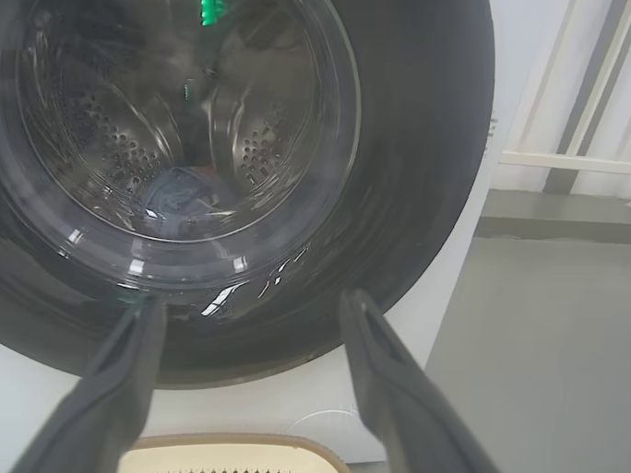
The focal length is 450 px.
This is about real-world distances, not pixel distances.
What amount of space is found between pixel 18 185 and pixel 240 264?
201 millimetres

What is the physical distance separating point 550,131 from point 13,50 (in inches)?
58.50

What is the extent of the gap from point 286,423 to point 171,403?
0.140 meters

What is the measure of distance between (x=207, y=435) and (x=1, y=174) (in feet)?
1.076

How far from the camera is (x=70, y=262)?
14.38 inches

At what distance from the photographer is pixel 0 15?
28.0cm

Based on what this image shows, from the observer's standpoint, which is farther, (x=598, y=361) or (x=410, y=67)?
(x=598, y=361)

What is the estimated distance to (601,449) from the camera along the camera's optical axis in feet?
2.329

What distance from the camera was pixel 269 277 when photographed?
1.315ft

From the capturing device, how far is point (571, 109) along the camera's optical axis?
1416mm

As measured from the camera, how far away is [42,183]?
0.360 metres

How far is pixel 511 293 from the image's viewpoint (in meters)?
1.070

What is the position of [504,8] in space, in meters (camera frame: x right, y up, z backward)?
(0.148, 0.180, -0.362)

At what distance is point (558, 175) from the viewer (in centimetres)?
155.5

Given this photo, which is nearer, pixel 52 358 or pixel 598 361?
pixel 52 358

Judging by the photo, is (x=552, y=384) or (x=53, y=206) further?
(x=552, y=384)

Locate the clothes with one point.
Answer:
[176,190]

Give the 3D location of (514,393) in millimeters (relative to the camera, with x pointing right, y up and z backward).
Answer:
(328, -262, -788)
